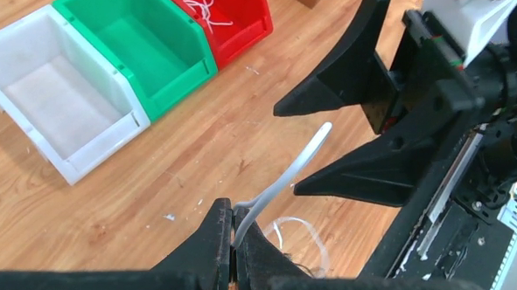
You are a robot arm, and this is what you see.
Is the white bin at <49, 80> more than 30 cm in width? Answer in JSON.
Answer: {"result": false}
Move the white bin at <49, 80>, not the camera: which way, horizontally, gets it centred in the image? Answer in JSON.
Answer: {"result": "right"}
